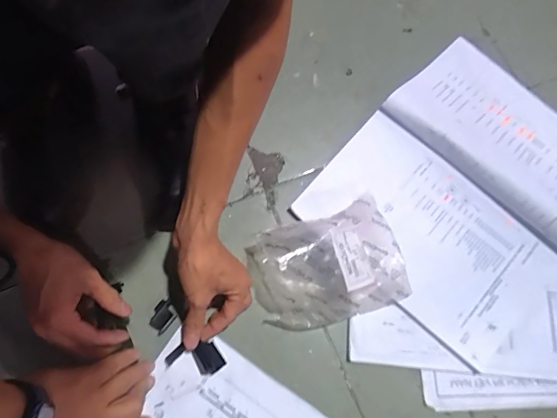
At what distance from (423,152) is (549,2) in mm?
310

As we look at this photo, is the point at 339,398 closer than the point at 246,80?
No

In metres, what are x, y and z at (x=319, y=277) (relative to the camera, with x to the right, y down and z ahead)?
(0.043, 0.073, 0.463)

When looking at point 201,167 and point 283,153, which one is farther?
point 283,153

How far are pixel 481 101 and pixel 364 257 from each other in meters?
0.281

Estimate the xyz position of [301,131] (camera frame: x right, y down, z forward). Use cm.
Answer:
(3.0, -10.5, 58.3)

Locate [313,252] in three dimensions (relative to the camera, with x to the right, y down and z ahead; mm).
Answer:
(37, 48, 470)

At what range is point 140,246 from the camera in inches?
20.94

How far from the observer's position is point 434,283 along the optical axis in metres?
0.523

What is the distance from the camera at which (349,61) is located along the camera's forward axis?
0.614 meters

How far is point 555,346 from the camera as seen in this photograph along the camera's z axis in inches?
19.94

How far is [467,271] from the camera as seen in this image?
0.528 m

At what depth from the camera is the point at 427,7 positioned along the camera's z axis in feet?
2.064

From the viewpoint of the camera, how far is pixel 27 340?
0.505 m

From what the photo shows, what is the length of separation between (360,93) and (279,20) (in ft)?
0.868

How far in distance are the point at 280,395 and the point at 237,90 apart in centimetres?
33.3

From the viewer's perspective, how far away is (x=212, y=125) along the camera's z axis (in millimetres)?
396

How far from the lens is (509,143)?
57.7 centimetres

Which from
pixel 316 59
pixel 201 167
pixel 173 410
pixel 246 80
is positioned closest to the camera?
pixel 246 80

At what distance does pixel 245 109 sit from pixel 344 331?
0.289 meters

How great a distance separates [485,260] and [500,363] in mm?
117

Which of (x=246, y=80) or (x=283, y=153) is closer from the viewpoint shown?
(x=246, y=80)

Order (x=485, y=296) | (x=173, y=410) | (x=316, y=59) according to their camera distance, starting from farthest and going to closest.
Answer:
(x=316, y=59) → (x=485, y=296) → (x=173, y=410)
